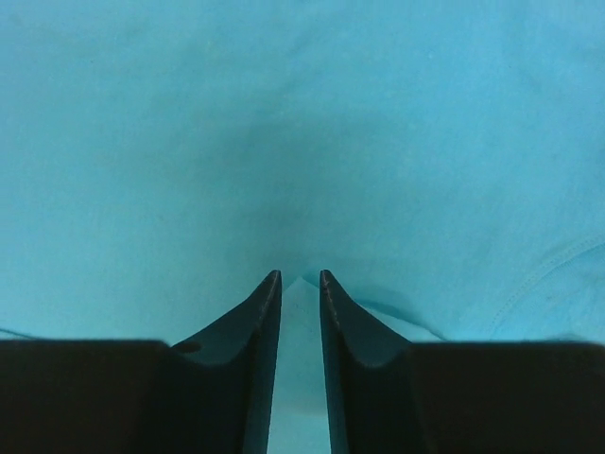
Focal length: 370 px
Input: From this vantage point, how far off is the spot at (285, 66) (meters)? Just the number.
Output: 0.157
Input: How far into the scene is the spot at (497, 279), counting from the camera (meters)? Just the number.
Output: 0.175
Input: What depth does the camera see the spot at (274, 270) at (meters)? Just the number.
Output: 0.163
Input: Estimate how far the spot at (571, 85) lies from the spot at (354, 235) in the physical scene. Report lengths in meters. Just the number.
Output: 0.111
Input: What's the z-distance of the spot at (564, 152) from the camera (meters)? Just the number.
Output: 0.161
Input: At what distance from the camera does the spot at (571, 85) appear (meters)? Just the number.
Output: 0.155
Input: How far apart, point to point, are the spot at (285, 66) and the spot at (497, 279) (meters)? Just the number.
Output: 0.137
